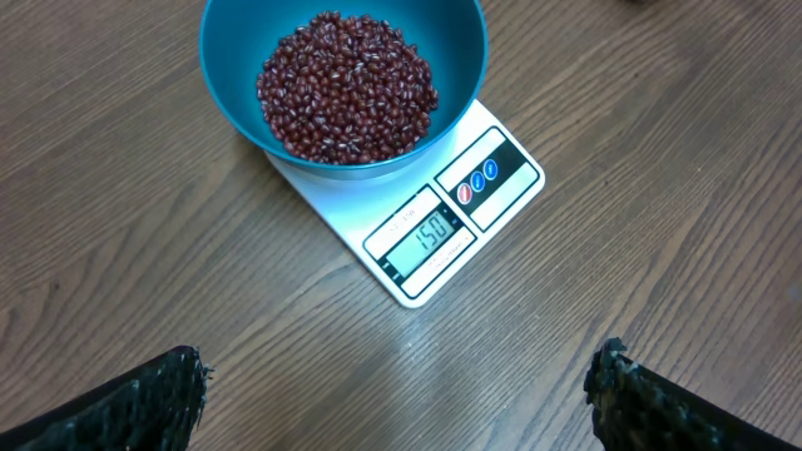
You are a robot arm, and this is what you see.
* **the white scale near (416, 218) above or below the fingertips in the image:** Above
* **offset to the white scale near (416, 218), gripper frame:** Right by 10 millimeters; down by 53 millimeters; forward by 198 millimeters
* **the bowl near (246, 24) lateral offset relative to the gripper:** Left by 103 millimeters
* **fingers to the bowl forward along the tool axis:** 226 millimeters
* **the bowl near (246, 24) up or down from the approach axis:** Up
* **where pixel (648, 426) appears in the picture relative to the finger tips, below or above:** Below
